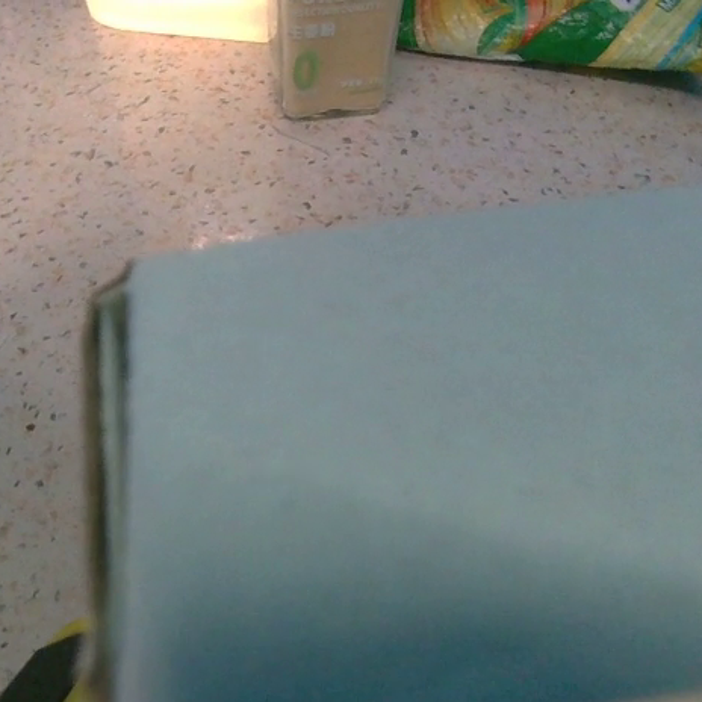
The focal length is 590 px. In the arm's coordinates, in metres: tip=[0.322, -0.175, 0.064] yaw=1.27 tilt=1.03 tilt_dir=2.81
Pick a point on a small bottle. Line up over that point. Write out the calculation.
Small bottle: at (333, 46)
Going straight down, the gripper lands at: (291, 627)
Gap right in the picture ≈ 0.011 m
Gap up in the picture ≈ 0.183 m
Picture right, in the arm's axes = (cos(yaw), sin(yaw)) = (cos(1.27), sin(1.27)) = (0.296, 0.955)
Picture up, in the arm's axes = (-sin(yaw), cos(yaw)) = (-0.955, 0.296)
Move = gap right · picture right + gap up · picture up = 0.011 · (0.296, 0.955) + 0.183 · (-0.955, 0.296) = (-0.172, 0.065) m
Target = tip + move = (0.322, -0.175) + (-0.172, 0.065) = (0.150, -0.110) m
Distance to move = √((-0.172)² + 0.065²) = 0.184 m
Lined up before moving (within 0.02 m)? 0.184 ≥ 0.02, so no
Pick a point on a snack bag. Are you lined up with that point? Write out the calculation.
Snack bag: at (605, 34)
Going straight down, the gripper lands at: (291, 627)
Gap right in the picture ≈ 0.119 m
Gap up in the picture ≈ 0.208 m
Picture right, in the arm's axes = (cos(yaw), sin(yaw)) = (cos(1.27), sin(1.27)) = (0.296, 0.955)
Picture up, in the arm's axes = (-sin(yaw), cos(yaw)) = (-0.955, 0.296)
Move = gap right · picture right + gap up · picture up = 0.119 · (0.296, 0.955) + 0.208 · (-0.955, 0.296) = (-0.163, 0.175) m
Target = tip + move = (0.322, -0.175) + (-0.163, 0.175) = (0.159, 0.000) m
Distance to move = √((-0.163)² + 0.175²) = 0.239 m
Lined up (within 0.02 m)? 0.239 ≥ 0.02, so no
